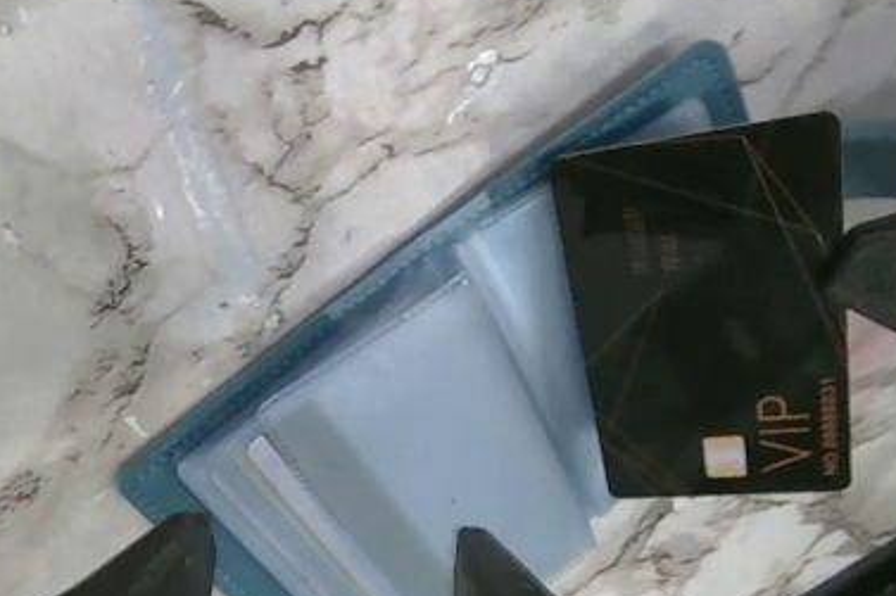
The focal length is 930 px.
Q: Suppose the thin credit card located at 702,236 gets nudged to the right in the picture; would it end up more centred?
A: no
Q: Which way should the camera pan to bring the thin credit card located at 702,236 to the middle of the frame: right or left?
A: right
